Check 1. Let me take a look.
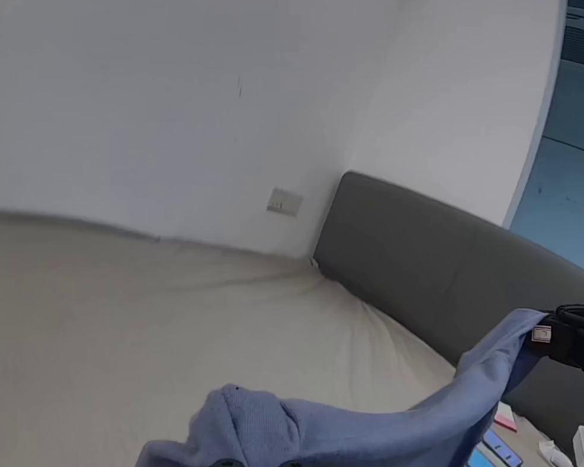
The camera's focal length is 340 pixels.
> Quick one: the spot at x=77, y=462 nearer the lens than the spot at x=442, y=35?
Yep
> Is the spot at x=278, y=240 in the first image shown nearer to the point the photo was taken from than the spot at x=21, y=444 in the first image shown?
Nope
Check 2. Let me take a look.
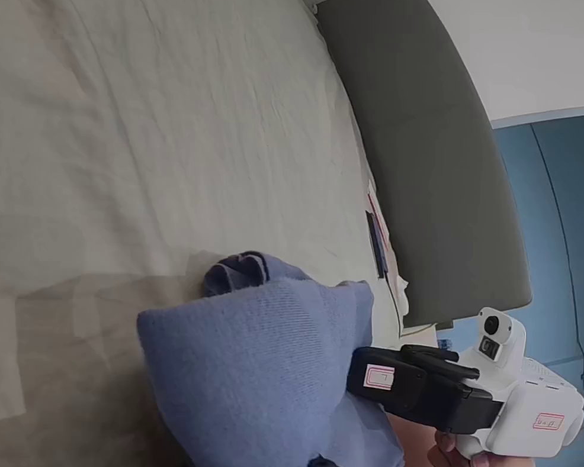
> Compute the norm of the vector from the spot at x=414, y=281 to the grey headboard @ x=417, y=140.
19.8 inches
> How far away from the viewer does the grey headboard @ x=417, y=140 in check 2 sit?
45.5 inches
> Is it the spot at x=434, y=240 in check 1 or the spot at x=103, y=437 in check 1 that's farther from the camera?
The spot at x=434, y=240 in check 1
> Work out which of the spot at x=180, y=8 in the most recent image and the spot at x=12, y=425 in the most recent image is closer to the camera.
The spot at x=12, y=425 in the most recent image
